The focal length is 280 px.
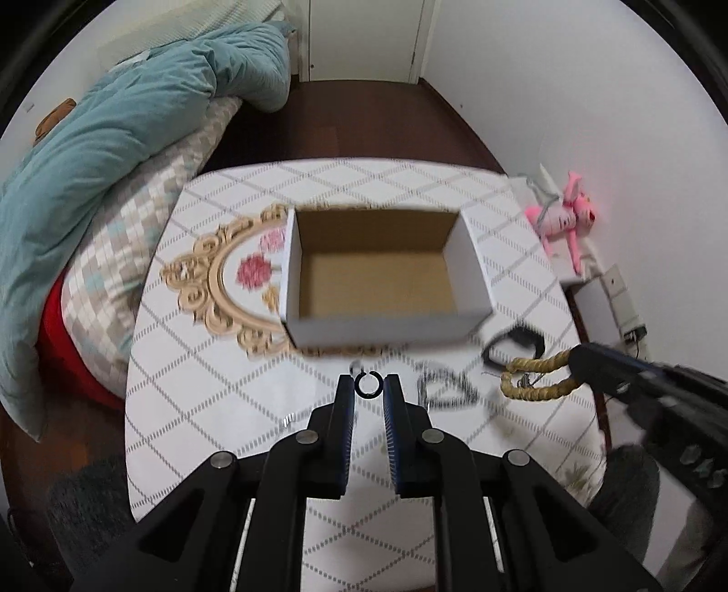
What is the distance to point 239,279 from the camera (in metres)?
0.289

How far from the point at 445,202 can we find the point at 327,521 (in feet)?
1.356

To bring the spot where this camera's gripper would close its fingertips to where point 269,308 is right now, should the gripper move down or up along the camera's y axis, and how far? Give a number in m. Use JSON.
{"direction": "up", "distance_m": 0.036}

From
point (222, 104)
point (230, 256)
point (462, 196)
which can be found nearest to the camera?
point (230, 256)

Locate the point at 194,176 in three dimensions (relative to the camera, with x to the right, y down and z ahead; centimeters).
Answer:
(-32.8, -25.3, 41.3)

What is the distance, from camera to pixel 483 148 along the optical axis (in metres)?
1.148

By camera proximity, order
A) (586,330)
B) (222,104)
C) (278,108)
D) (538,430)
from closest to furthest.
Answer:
(538,430) → (222,104) → (586,330) → (278,108)

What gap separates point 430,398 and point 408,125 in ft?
4.972

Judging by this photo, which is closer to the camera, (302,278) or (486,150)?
(302,278)

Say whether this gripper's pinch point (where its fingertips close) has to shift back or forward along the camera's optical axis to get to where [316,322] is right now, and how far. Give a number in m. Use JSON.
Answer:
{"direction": "forward", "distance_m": 0.076}

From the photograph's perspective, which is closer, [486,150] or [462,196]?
[462,196]

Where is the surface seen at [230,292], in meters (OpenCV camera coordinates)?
(-0.150, -0.019, 0.282)

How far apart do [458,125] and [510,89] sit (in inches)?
21.34

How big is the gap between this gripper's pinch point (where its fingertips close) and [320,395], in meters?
0.130

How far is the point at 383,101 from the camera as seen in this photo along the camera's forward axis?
1.421 m

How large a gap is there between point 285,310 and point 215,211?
244 mm

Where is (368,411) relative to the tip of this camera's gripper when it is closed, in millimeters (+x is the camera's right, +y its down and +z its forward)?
(2, 58, 112)

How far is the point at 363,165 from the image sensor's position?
0.395 m

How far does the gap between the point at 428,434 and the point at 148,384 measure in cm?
29.6

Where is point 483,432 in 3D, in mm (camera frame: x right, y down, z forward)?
(115, 121, 240)

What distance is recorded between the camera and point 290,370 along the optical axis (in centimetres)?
25.2

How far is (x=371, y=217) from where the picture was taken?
0.270m

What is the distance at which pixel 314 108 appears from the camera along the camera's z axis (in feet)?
4.301

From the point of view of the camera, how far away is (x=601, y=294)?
2.096 ft

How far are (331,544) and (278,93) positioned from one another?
3.953 ft

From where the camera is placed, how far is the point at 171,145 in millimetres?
383

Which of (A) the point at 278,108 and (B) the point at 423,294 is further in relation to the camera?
(A) the point at 278,108
